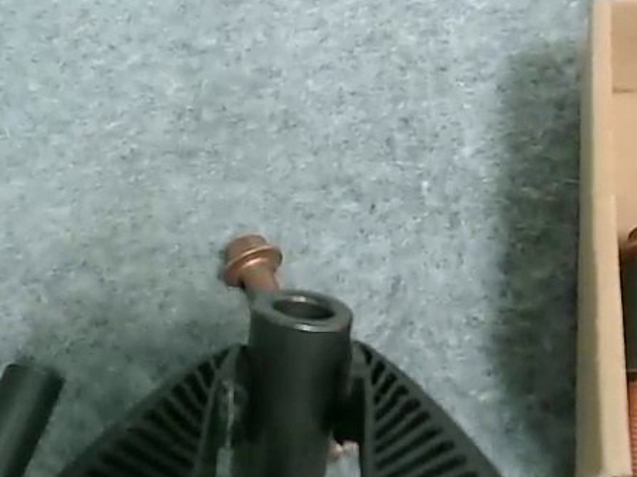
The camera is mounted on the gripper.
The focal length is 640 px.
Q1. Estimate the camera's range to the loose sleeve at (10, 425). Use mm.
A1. 187

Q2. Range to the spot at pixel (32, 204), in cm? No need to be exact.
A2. 25

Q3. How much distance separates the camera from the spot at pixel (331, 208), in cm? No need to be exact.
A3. 22

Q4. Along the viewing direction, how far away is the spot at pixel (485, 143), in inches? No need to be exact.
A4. 9

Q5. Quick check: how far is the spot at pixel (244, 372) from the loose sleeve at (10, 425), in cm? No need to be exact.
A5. 10

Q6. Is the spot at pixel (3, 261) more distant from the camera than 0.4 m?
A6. No

